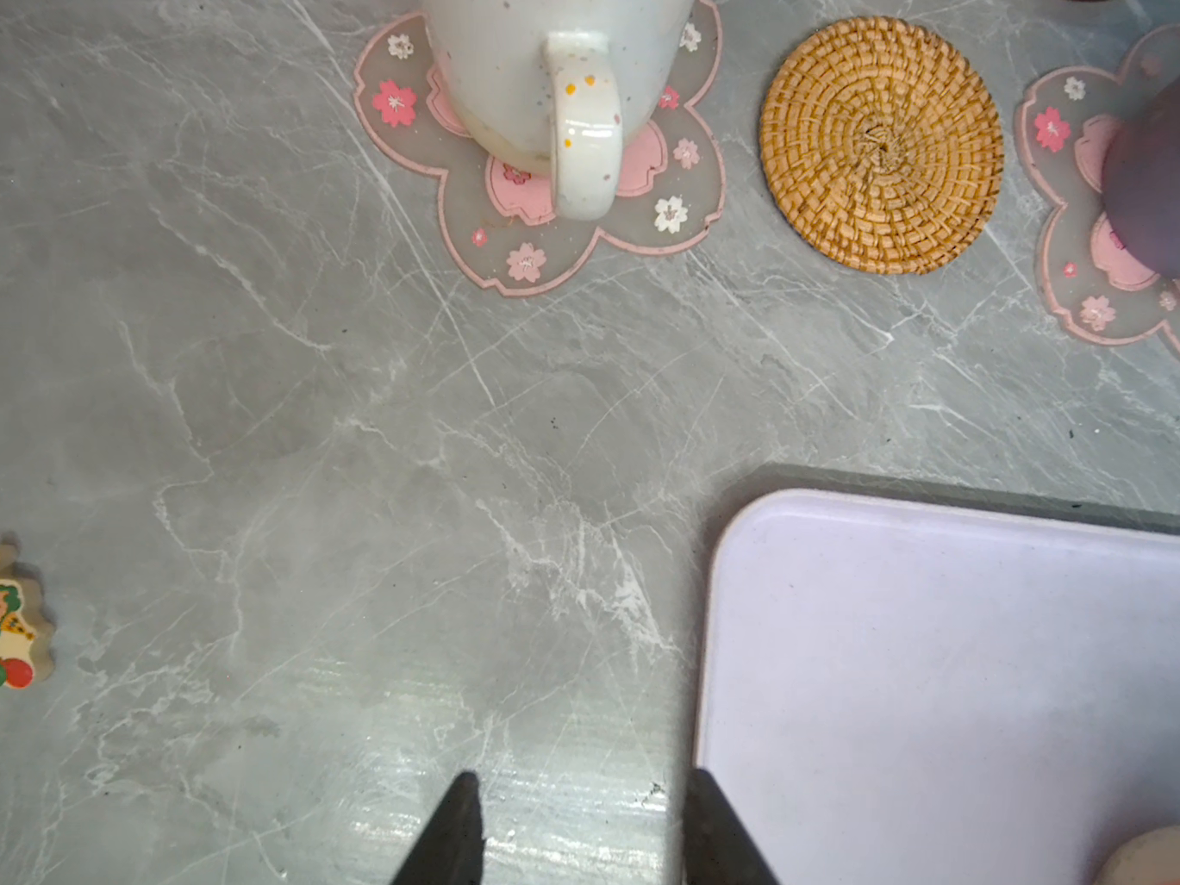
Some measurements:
> The pink flower-shaped coaster at column 521, row 249 is the target. Which way does the tan woven coaster at column 877, row 120 have to move in the image to reach it, right or left?
A. left B. right
A
> Does the tan woven coaster at column 877, row 120 measure over 4 centimeters across?
A. No B. Yes
B
